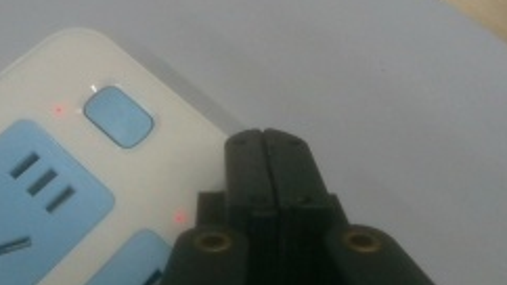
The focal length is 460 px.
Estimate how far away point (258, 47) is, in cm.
16.9
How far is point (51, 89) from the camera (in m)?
0.12
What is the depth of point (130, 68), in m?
0.13
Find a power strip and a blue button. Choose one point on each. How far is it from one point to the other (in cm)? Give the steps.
Power strip: pixel (34, 195), depth ≈ 10.8 cm
Blue button: pixel (112, 110), depth ≈ 12.0 cm
Offset across the image ≈ 2.6 cm
Depth offset = 12.0 - 10.8 = 1.2 cm
Total distance = √(offset across the image² + depth offset²) = √(2.6² + 1.2²) = 2.9 cm
